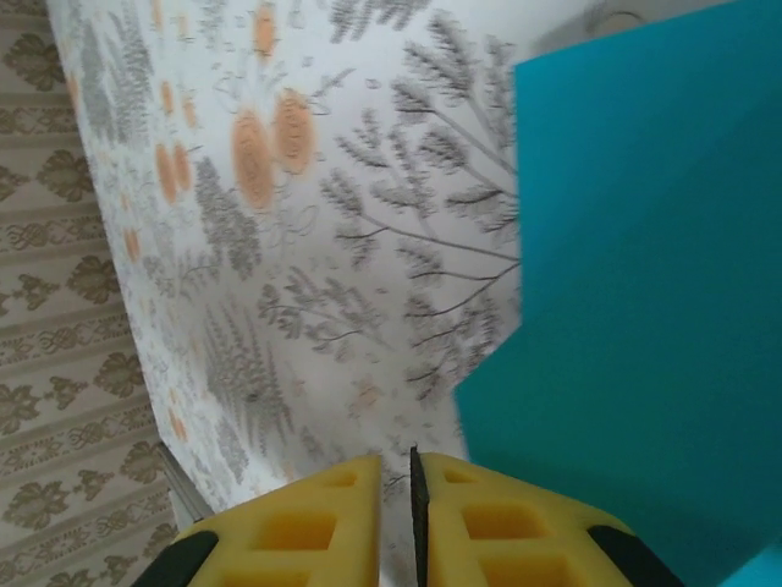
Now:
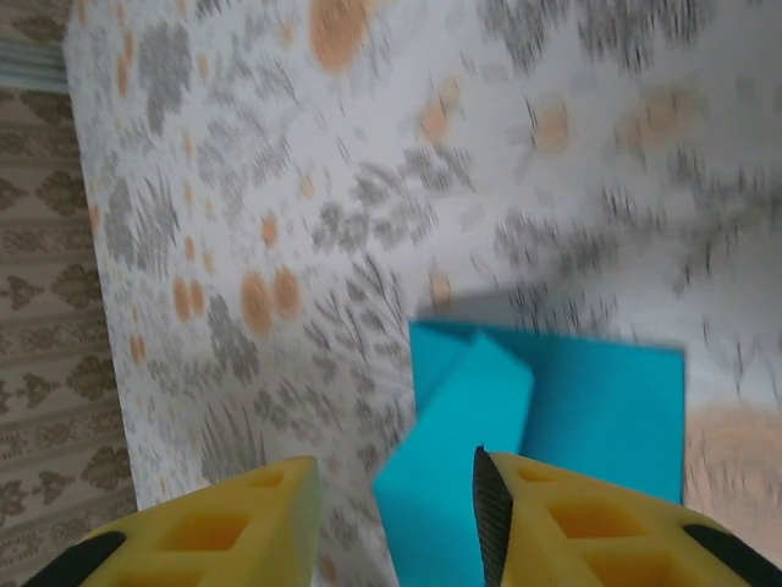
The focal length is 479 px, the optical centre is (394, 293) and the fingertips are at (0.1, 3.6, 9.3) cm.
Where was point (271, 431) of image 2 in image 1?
[281, 340]
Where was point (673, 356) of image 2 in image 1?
out of view
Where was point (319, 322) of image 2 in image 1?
[345, 171]
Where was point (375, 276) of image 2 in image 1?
[452, 61]
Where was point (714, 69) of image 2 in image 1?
out of view
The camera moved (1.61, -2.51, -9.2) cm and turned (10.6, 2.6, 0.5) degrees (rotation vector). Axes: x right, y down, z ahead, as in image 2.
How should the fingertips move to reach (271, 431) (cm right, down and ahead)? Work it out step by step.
Match in image 1: (281, 340)
Lens distortion: small
Without the rotation = (281, 340) rotated by (-10.6, -2.6, -0.5) degrees = (254, 435)
Shift in x = 254 - 271 = -17 px
Pixels from centre = 254 - 394 = -140 px
Depth = (focal length * move right - pixels from centre * move ahead) / shift = (479 * 1.61 - (-140) * (-9.2)) / (-17) = (771.19 - 1288) / (-17) = -516.81 / (-17) = 30.4 cm
Right of the camera = (x - centre x) * depth / focal length = (271 - 394) * 30.4 / 479 = -7.8 cm
Down from the camera = (y - centre y) * depth / focal length = (431 - 293) * 30.4 / 479 = 8.8 cm
From the fingertips = (right, down, depth) - fingertips = (-7.8, 8.8, 30.4) - (0.1, 3.6, 9.3) = (-7.9, 5.2, 21.1) cm
Between the fingers? no
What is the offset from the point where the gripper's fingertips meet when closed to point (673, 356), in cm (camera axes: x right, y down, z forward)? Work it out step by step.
Match in image 1: out of view, so can't triangulate
Estimated depth ≈ 12.1 cm
Right of the camera = (x - centre x) * depth / focal length = (673 - 394) * 12.1 / 479 = 7.0 cm
Down from the camera = (y - centre y) * depth / focal length = (356 - 293) * 12.1 / 479 = 1.6 cm
From the fingertips = (right, down, depth) - fingertips = (7.0, 1.6, 12.1) - (0.1, 3.6, 9.3) = (6.9, -2.0, 2.8) cm
Between the fingers? no
